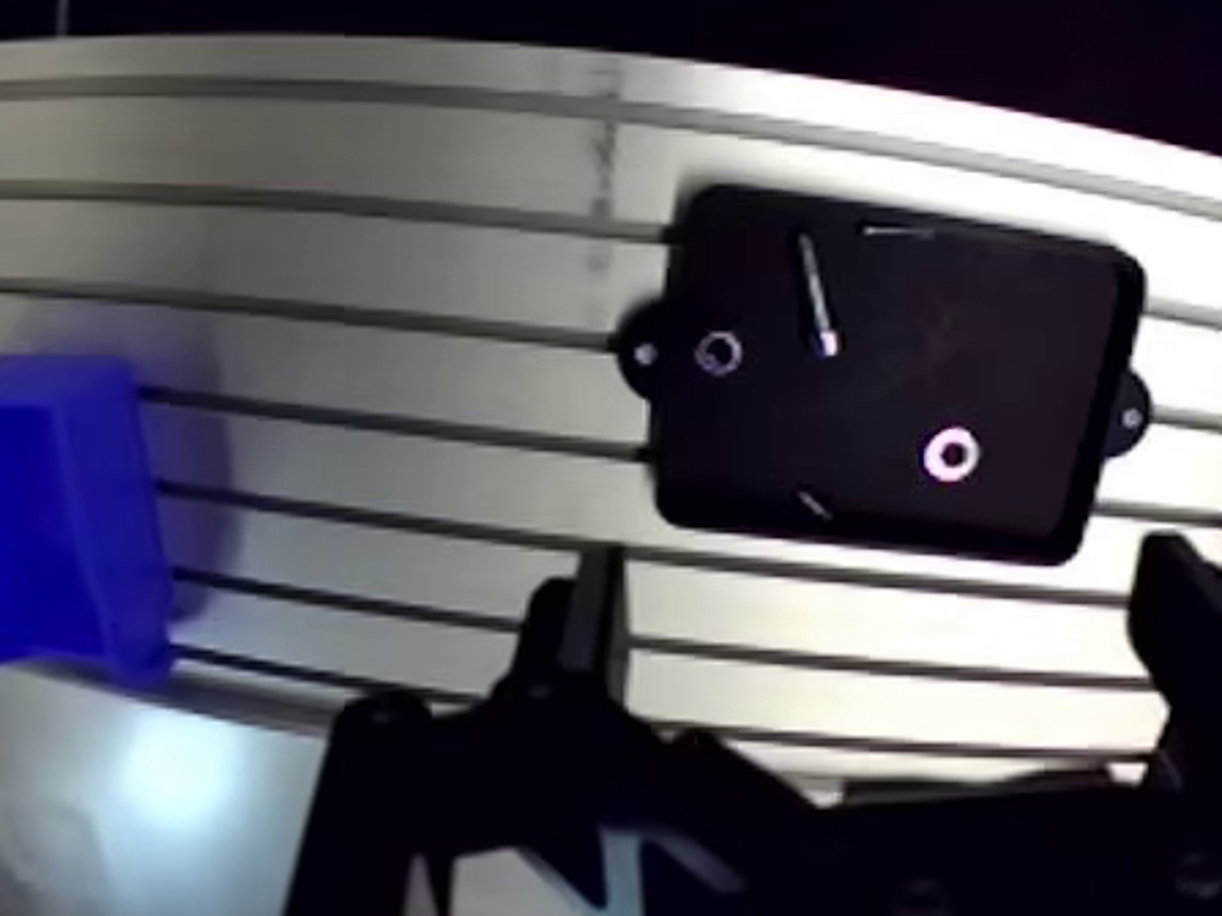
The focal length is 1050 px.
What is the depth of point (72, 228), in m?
0.432
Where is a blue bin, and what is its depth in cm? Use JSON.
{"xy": [36, 507], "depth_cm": 48.1}
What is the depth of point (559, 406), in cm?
46.4
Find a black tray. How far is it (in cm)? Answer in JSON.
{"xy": [1026, 329], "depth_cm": 44.3}
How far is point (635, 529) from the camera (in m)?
0.486
